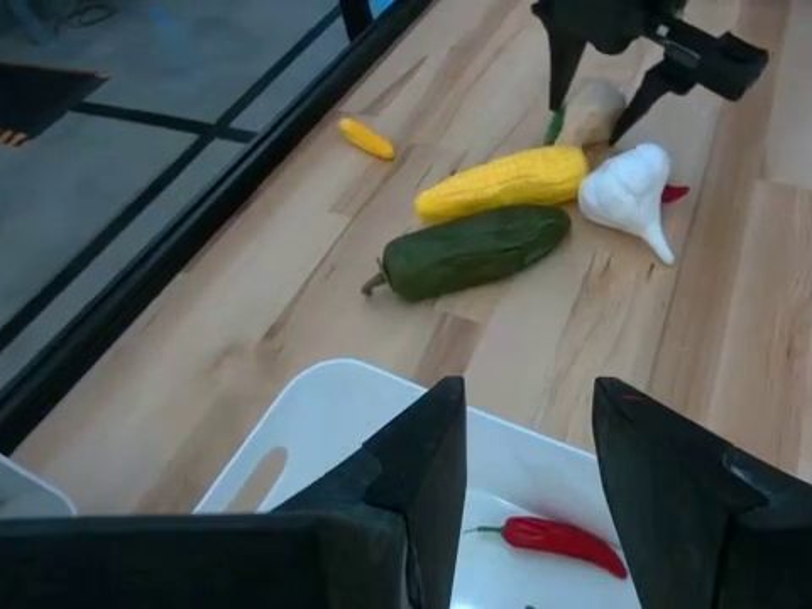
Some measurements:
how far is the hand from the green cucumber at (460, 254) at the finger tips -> ~0.233 metres
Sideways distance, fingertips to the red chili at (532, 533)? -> right by 0.014 metres
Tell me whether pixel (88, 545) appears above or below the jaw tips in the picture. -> below
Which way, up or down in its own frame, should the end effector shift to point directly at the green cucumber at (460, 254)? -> down
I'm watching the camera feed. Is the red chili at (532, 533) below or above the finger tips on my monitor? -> below
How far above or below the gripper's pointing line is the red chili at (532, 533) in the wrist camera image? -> down by 0.125 metres
